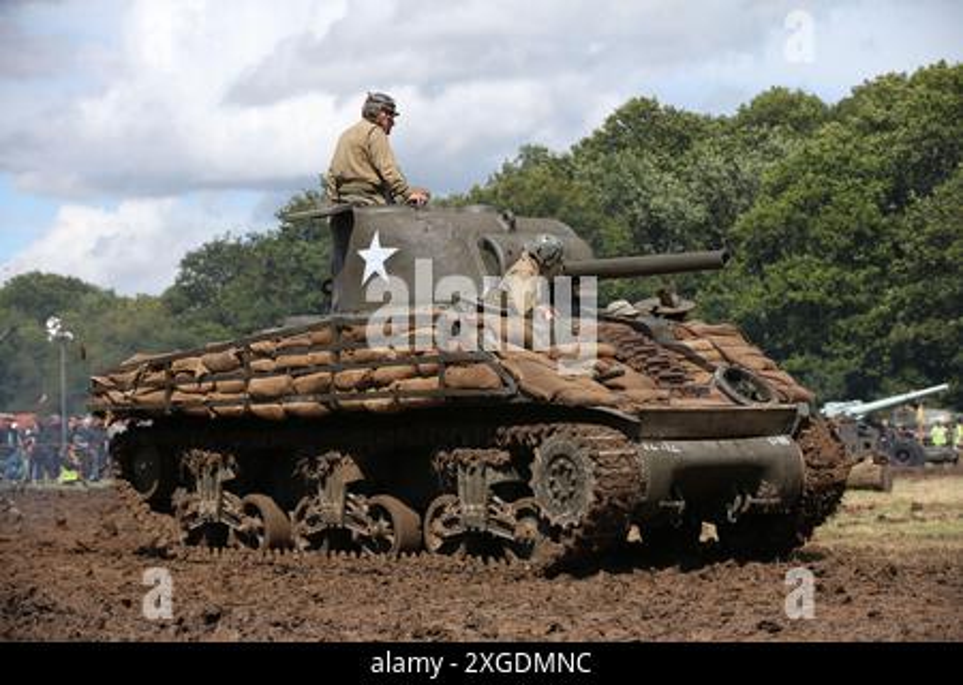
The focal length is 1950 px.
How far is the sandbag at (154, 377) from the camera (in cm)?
2006.2
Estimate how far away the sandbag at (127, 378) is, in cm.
2060.9
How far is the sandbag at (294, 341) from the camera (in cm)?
1817.2
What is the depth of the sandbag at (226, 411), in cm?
1898.4
